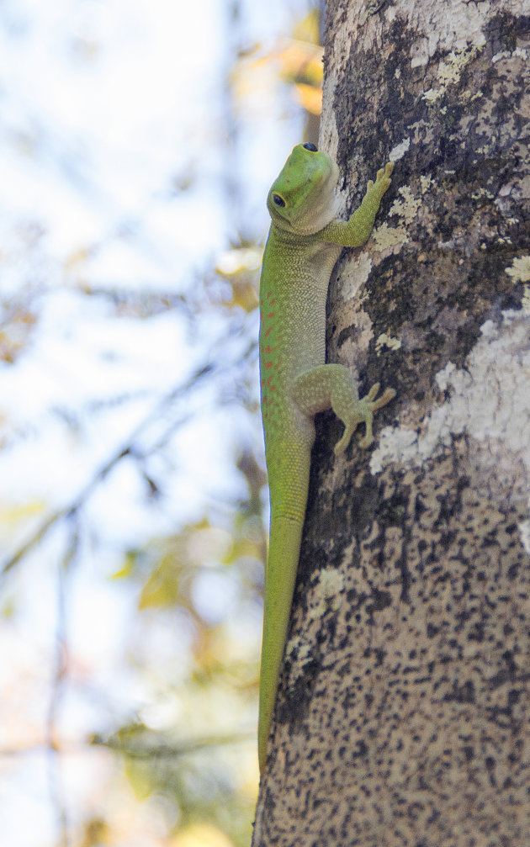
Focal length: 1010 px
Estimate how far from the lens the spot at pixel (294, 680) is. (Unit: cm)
The camera is 11.4 cm from the spot at pixel (294, 680).
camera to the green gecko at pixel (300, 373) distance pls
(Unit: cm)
Roughly 15.4 cm.
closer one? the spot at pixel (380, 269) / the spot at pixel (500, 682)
It looks like the spot at pixel (500, 682) is nearer.
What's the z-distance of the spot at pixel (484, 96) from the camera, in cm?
Approximately 12.6 cm.
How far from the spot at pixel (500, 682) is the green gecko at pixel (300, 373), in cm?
Straight line: 6.7 cm.
